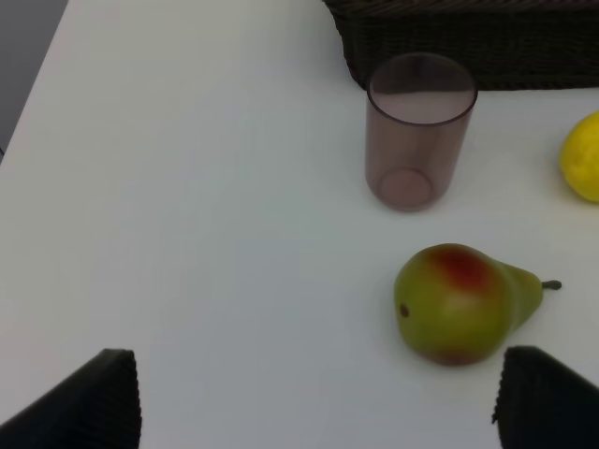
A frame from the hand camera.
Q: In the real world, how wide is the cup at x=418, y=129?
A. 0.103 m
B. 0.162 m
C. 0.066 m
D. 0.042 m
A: C
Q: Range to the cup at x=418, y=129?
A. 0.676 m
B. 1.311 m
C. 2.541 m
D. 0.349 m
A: D
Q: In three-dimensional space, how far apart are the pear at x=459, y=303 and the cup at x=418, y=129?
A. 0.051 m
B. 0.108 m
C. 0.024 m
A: B
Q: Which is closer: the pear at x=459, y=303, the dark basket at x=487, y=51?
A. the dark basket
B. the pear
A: B
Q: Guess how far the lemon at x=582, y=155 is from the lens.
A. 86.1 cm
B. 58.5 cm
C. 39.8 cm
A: C
